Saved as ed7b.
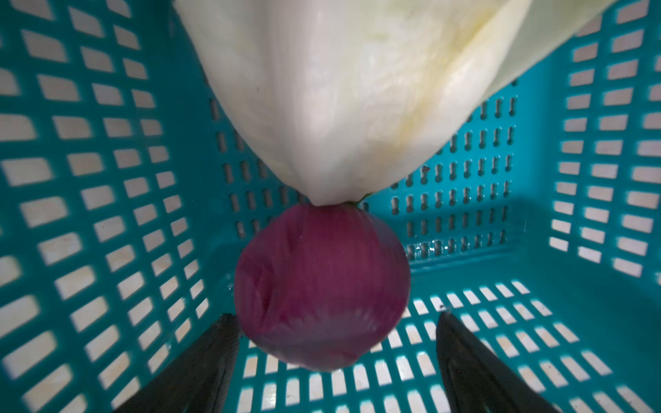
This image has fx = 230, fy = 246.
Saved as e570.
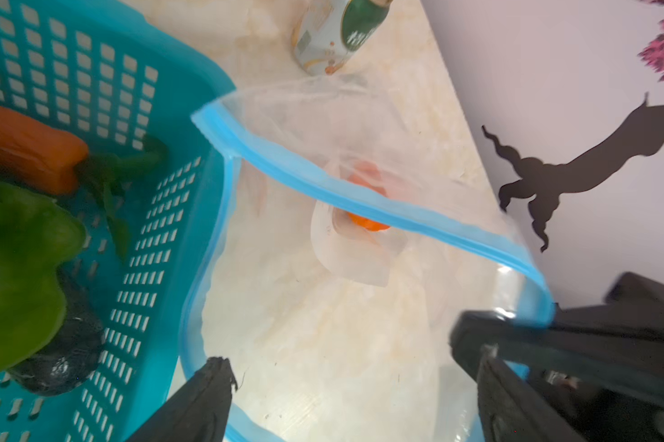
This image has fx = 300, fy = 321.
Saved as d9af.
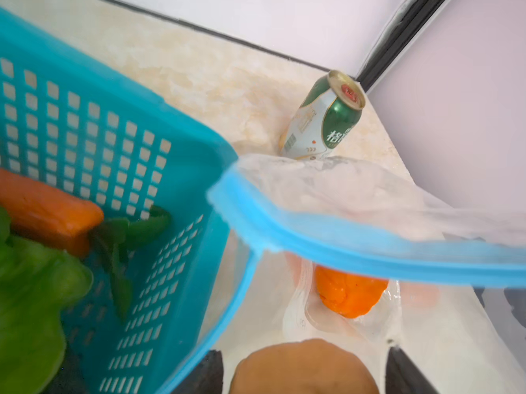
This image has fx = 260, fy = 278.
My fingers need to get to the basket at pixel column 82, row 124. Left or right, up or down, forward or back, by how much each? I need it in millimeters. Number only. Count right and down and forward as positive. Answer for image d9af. (-134, -61, 111)
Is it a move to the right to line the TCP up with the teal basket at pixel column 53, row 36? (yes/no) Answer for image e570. no
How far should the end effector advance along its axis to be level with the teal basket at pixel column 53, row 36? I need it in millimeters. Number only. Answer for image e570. 117
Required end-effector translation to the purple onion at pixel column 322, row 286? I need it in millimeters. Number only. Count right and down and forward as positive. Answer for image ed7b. (-3, -30, -7)
